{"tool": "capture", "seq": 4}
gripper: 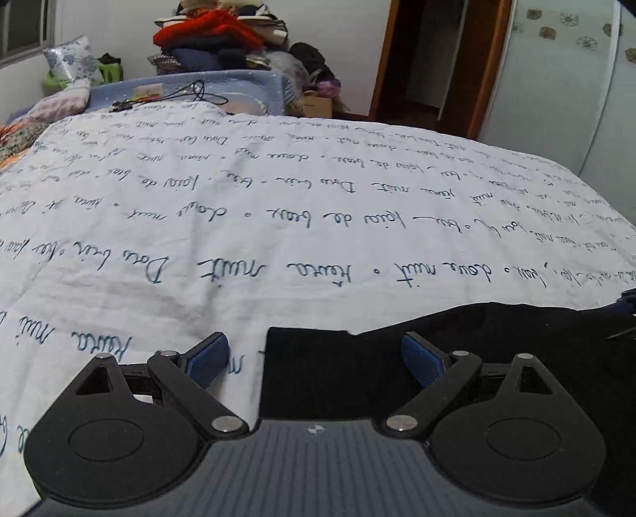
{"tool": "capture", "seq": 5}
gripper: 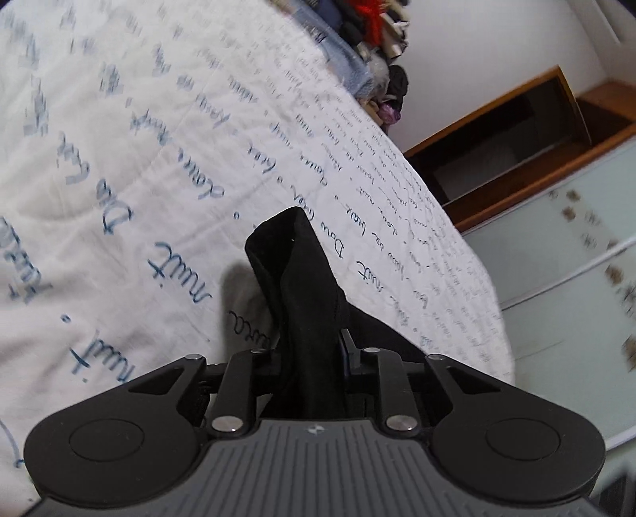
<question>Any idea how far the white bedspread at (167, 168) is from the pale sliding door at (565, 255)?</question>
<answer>Roughly 1567 mm</answer>
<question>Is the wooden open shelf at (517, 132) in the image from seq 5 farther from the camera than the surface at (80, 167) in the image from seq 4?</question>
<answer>Yes</answer>
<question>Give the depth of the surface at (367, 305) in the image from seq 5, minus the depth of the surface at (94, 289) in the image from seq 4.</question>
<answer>126 mm</answer>
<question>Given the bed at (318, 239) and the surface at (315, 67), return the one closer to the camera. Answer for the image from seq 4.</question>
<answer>The bed at (318, 239)</answer>
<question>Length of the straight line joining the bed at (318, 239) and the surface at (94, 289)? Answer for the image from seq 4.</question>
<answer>Roughly 168 mm</answer>
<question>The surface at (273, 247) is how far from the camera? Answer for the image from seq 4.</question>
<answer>Roughly 214 mm</answer>
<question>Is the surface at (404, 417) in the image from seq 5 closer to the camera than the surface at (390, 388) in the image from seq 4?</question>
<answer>Yes</answer>
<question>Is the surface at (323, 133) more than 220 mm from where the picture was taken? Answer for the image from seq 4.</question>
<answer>Yes</answer>
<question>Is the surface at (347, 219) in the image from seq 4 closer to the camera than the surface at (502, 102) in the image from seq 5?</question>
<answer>Yes</answer>
